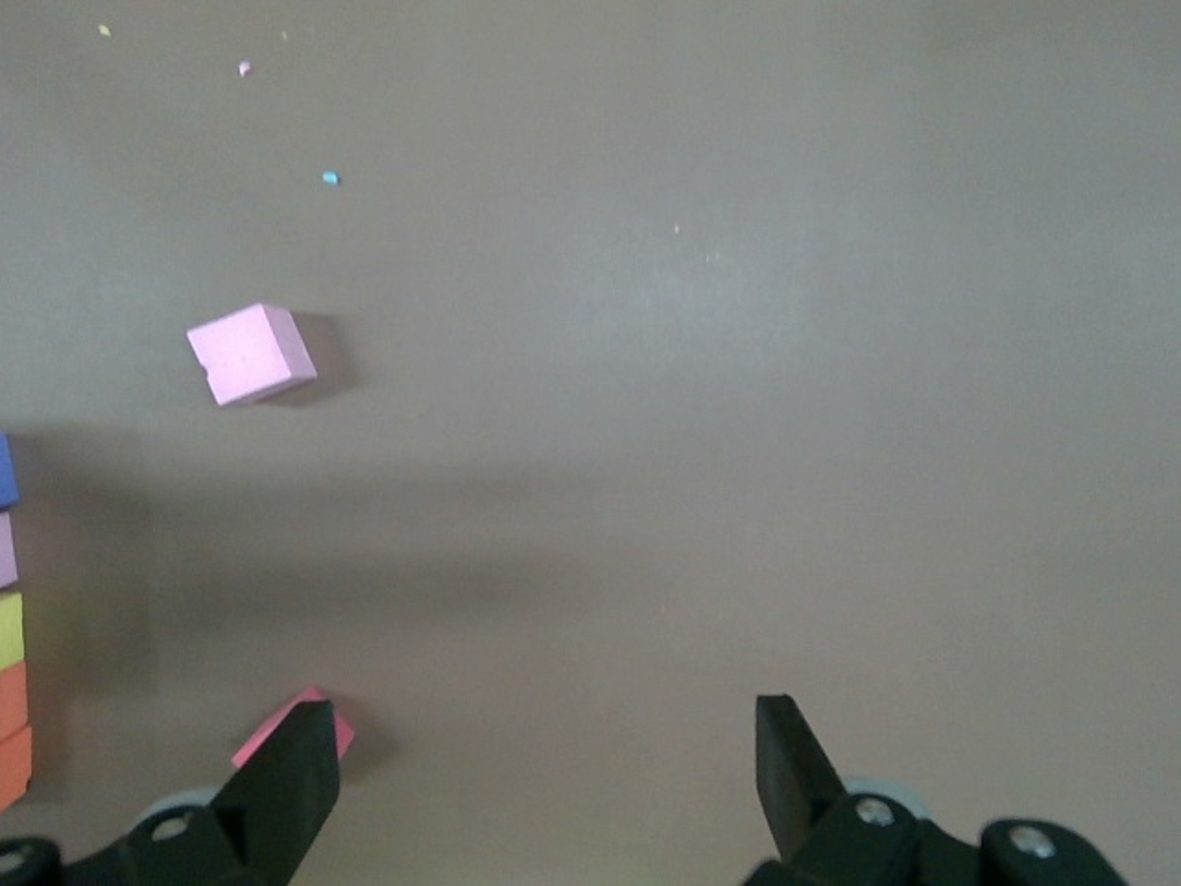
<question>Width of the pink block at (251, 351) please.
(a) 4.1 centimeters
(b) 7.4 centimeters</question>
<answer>b</answer>
